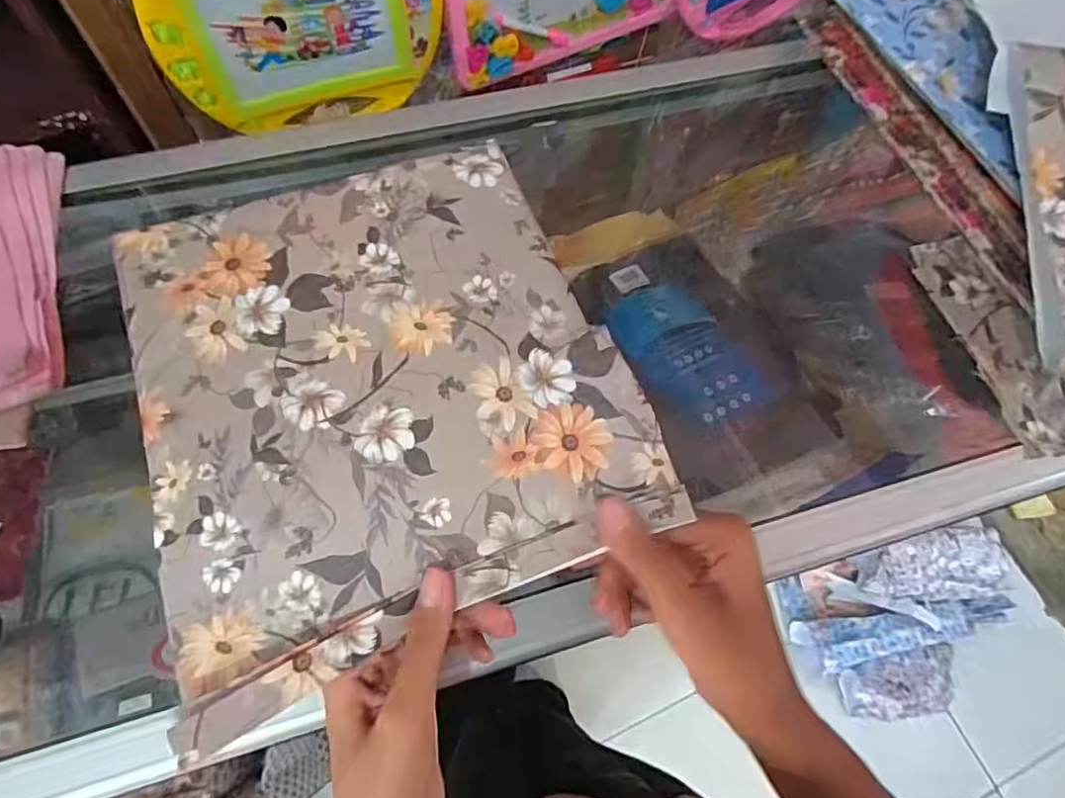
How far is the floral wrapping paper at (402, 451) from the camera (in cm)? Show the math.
Opposite edges: (175, 745), (686, 490)
Physical size ≈ 27.3 cm
Apparent size = √((686 - 175)² + (745 - 490)²) = 571 px
Focal length ≈ 590 px
Distance = focal length × physical size / apparent size = 590 × 27.3 / 571 = 28.2 cm
